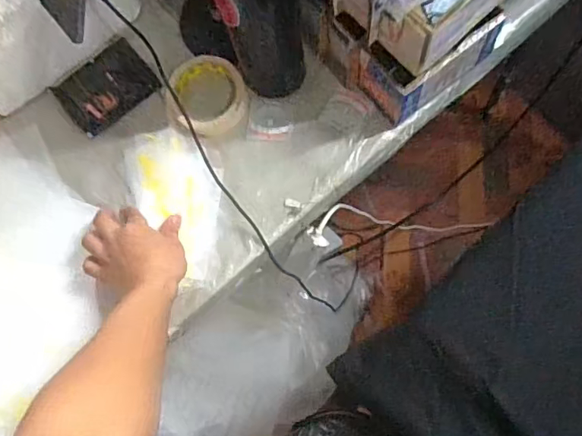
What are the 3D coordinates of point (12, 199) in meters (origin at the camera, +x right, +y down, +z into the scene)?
(-0.342, -0.017, 0.664)

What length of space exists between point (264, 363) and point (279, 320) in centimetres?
8.0

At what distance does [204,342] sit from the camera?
0.893 m

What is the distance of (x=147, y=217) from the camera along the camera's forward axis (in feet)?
2.043

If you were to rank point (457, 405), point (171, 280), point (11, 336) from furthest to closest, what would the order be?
point (11, 336), point (171, 280), point (457, 405)

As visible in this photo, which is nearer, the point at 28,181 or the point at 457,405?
the point at 457,405

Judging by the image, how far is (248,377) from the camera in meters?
0.847

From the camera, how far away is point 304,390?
2.736ft

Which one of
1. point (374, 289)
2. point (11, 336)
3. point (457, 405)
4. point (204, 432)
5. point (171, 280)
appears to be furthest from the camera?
point (374, 289)

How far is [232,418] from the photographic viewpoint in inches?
32.50

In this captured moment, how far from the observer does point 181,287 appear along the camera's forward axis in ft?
1.937

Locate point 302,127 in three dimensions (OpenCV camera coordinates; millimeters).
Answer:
(18, -108, 641)

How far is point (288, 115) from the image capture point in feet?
2.122

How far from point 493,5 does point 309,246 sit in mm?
358

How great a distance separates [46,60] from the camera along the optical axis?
0.675 m

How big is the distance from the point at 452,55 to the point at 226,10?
0.798 ft

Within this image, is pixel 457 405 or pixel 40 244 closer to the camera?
pixel 457 405

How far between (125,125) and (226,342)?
1.327 ft

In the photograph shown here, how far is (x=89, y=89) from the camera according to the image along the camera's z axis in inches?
27.39

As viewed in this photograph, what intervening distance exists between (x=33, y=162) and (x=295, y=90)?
1.135 ft

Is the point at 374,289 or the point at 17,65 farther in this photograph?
the point at 374,289

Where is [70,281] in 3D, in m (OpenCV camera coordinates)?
(-0.264, 0.082, 0.624)

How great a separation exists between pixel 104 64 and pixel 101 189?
16.9 cm
